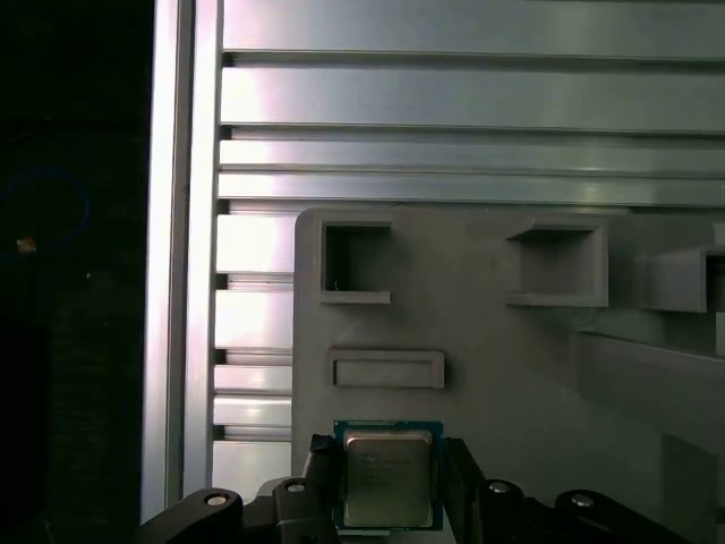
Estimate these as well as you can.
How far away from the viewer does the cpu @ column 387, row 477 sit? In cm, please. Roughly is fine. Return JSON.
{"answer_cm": 15}

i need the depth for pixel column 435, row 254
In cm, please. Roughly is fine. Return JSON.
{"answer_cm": 23}

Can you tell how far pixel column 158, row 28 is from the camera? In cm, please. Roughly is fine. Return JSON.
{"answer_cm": 24}

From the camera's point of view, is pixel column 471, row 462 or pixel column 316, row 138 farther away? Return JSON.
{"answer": "pixel column 316, row 138"}

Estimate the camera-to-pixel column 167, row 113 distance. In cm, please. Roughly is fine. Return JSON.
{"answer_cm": 24}

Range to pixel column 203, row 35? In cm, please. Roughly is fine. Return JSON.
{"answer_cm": 24}

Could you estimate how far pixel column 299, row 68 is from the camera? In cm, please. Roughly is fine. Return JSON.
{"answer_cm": 24}

